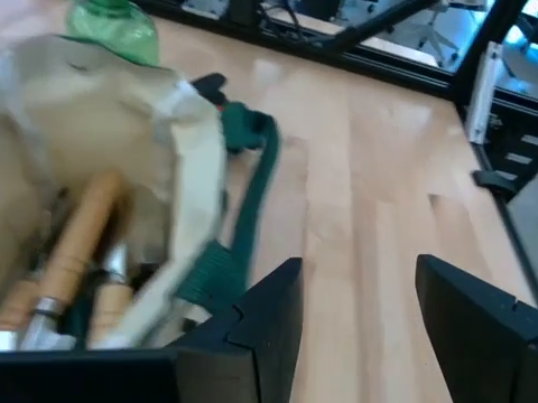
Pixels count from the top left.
[INFO] longest extent of the wooden tool handle at pixel column 75, row 247: 3 in
